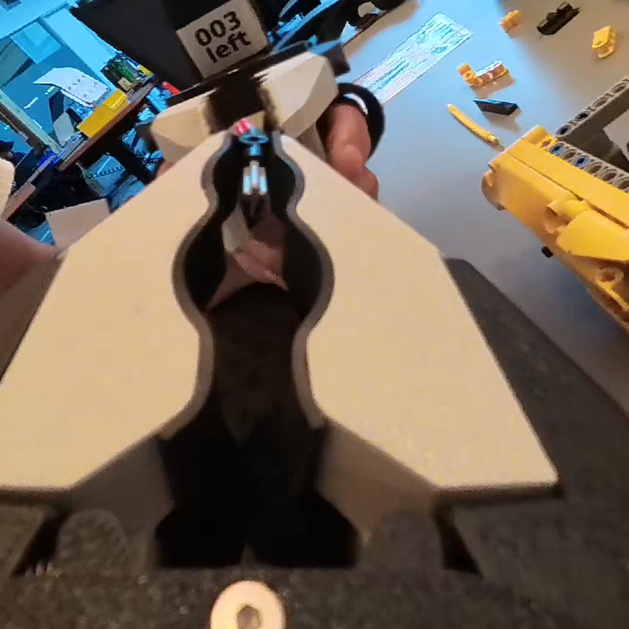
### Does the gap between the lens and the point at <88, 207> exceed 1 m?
yes

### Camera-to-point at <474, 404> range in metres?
0.078

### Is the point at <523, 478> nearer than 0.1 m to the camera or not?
yes

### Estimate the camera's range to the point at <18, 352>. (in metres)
0.078

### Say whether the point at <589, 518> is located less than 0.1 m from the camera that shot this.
yes

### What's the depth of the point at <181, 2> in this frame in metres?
0.263

